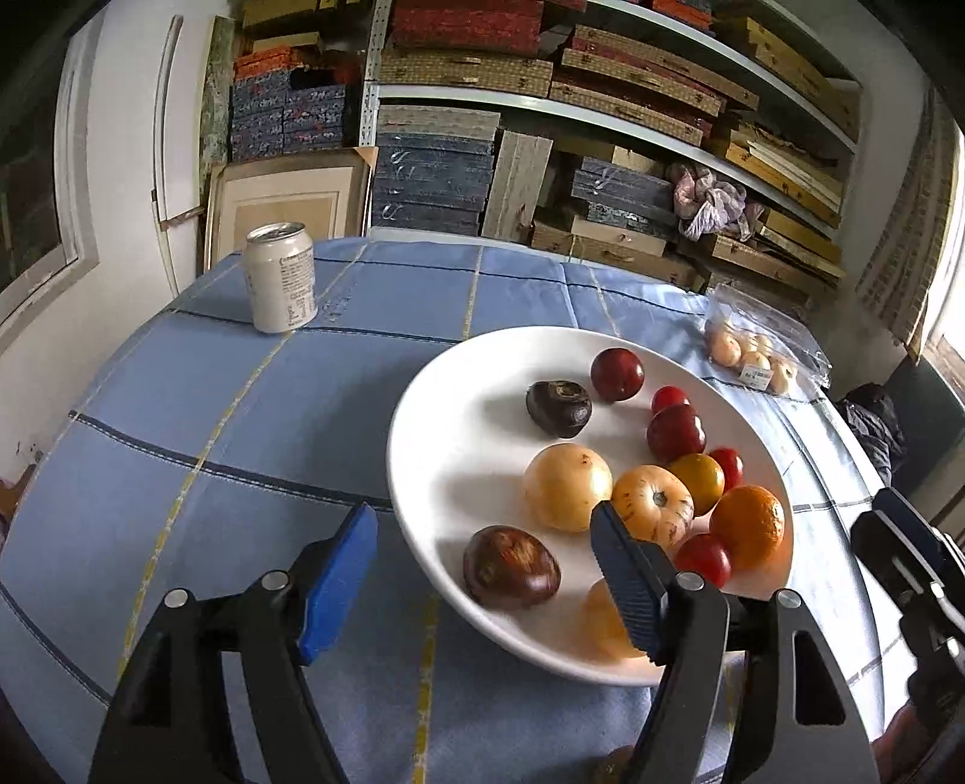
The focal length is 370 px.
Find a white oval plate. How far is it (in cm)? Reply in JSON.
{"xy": [464, 439], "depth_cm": 21.9}
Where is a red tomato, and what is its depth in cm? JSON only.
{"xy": [701, 553], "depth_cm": 15.0}
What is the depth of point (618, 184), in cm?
99.4
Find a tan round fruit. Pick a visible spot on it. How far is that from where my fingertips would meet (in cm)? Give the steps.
Where the fingertips would meet: at (483, 507), depth ≈ 13.1 cm
Tan round fruit: at (567, 477), depth ≈ 16.8 cm
Forward = object depth - fingertip depth = 16.8 - 13.1 = 3.7 cm
Right of the fingertips ≈ 3.9 cm
Down from the fingertips ≈ -0.4 cm
Total distance = sqrt(forward^2 + right^2 + down^2) = sqrt(3.7^2 + 3.9^2 + (-0.4)^2) = 5.4 cm
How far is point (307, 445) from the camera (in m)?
0.21
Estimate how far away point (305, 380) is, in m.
0.25
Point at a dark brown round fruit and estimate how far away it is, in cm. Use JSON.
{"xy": [507, 567], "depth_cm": 13.7}
